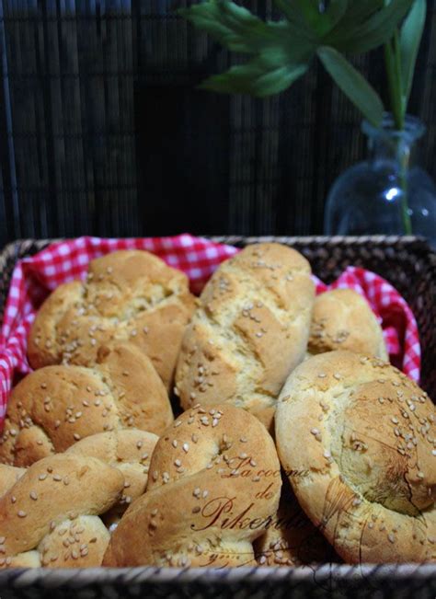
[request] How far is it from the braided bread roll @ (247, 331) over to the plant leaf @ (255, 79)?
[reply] about 8.5 inches
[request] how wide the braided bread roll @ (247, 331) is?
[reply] about 2.8 inches
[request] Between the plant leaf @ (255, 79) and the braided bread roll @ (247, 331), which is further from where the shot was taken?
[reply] the plant leaf
